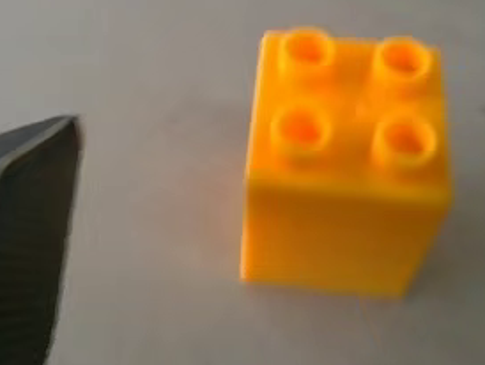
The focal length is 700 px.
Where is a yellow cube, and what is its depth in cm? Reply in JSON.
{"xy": [347, 160], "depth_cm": 10.7}
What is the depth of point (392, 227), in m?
0.110
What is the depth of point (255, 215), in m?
0.112
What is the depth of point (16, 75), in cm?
16.1
